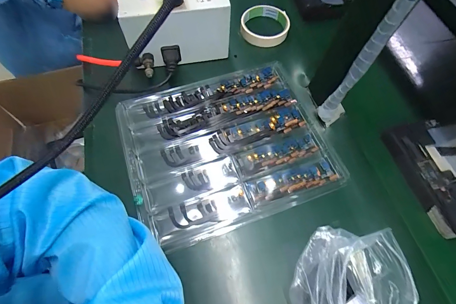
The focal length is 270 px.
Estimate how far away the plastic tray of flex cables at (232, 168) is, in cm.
37.7
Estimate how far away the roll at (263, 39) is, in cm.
48.4
